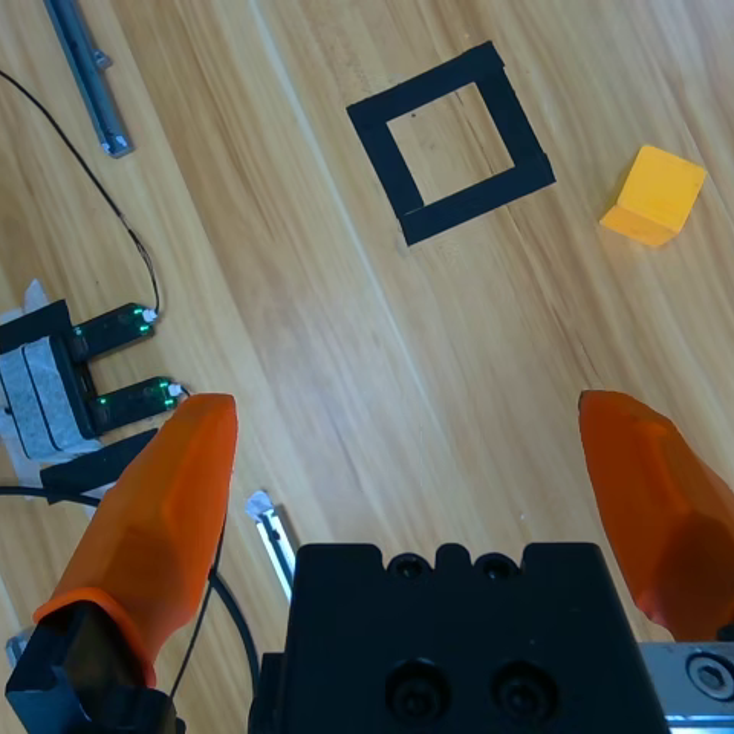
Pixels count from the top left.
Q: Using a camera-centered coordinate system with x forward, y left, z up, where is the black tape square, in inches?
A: [15.1, -2.4, 7.9]
